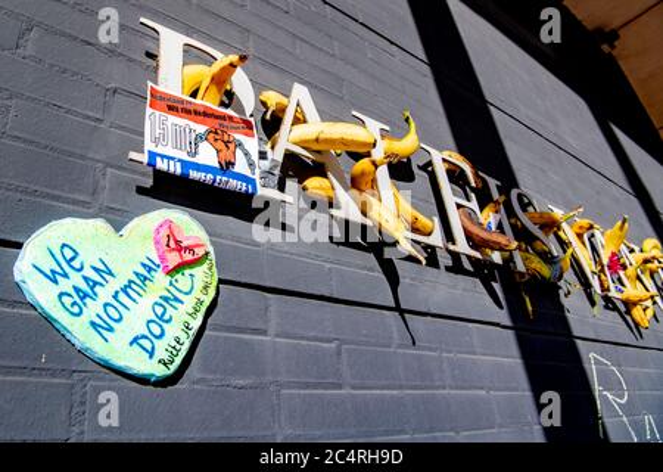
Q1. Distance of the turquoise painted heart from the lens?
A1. ~91.3 centimeters

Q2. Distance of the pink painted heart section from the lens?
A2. ~98.9 centimeters

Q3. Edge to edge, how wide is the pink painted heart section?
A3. ~7.9 centimeters

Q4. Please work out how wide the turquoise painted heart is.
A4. ~27.4 centimeters

